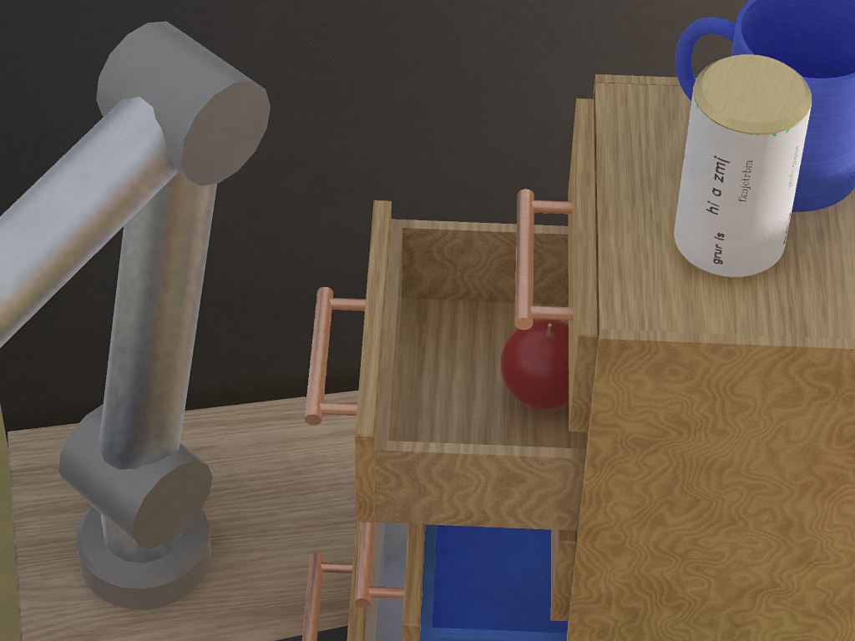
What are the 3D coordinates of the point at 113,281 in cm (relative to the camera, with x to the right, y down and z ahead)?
(-26.5, -3.3, 193.4)

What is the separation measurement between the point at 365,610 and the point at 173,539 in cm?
18.8

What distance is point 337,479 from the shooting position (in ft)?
6.151

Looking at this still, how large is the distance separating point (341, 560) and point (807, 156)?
623 millimetres

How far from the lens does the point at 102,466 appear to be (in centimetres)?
170.5

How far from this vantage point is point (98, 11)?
5.655 ft

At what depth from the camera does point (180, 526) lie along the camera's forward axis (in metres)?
1.742

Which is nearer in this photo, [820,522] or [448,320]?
[820,522]

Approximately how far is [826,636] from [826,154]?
34.7cm

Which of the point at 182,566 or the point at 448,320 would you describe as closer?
the point at 448,320

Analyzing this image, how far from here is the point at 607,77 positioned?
1.466 m

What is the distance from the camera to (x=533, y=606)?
1.656 m

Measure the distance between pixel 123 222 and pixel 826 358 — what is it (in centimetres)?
47.7

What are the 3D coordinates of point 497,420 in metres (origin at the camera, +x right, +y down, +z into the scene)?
(0.046, 0.066, 1.520)

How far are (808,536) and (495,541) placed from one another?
32.4cm

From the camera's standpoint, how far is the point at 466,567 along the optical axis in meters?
1.680

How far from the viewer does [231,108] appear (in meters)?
1.505

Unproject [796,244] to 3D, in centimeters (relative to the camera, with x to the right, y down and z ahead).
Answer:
(22.1, -4.5, 136.5)

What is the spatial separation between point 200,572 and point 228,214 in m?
0.307

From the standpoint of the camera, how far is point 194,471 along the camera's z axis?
171.5cm

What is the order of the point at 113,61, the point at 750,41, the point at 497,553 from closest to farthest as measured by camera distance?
1. the point at 750,41
2. the point at 113,61
3. the point at 497,553

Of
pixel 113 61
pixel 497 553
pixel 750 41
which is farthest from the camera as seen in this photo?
pixel 497 553
